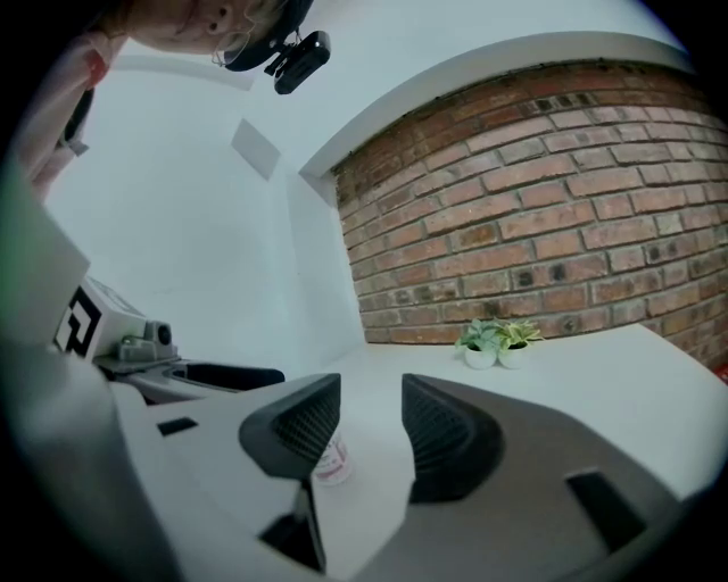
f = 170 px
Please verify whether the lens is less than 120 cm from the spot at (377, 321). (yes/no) yes
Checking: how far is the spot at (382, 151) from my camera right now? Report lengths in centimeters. Close to 47.1 cm.
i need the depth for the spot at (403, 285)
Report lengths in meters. The spot at (403, 285) sits about 0.495 m away.
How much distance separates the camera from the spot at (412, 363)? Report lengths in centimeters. It's about 38.9 cm away.
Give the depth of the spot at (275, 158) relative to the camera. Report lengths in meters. Close to 0.492 m.
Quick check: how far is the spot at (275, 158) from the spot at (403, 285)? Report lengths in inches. Estimated: 25.3 in.
